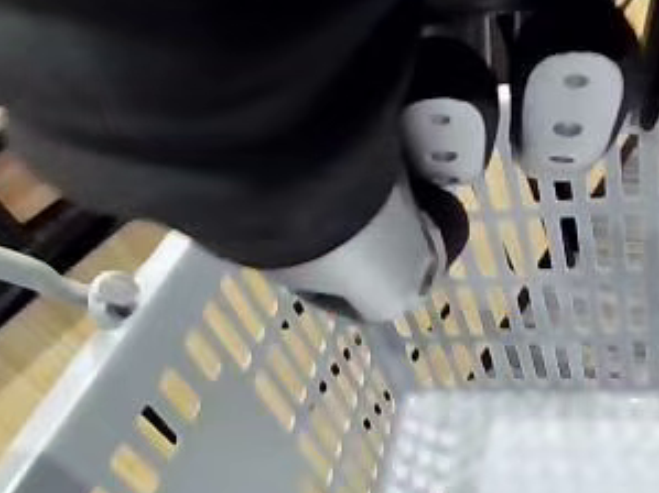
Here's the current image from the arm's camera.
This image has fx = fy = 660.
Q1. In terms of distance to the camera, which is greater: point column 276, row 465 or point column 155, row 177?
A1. point column 276, row 465

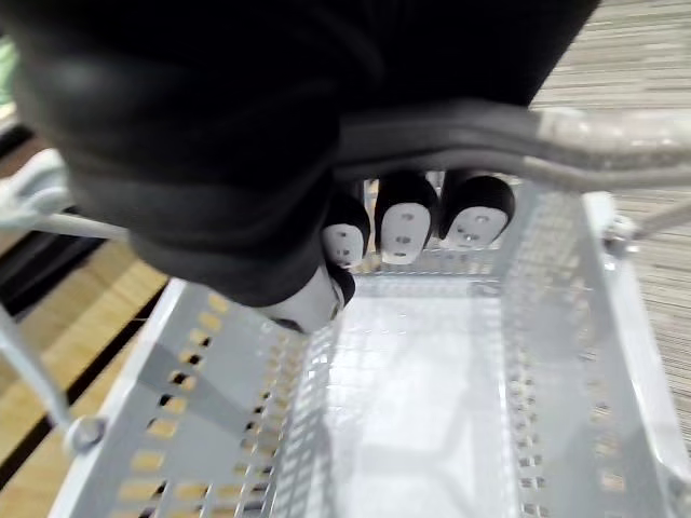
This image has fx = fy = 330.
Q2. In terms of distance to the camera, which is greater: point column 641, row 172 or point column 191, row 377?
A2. point column 191, row 377

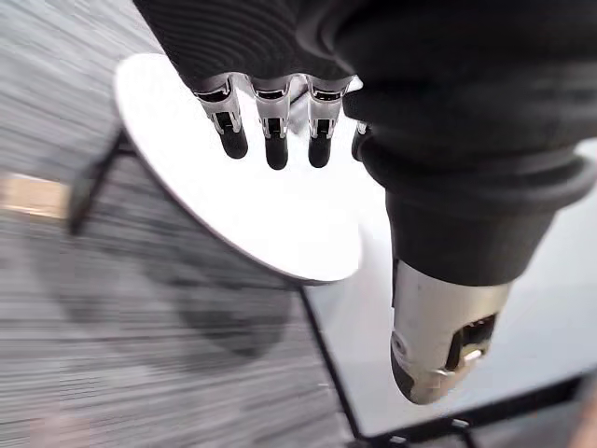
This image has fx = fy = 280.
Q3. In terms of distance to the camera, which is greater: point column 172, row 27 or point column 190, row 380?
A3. point column 190, row 380

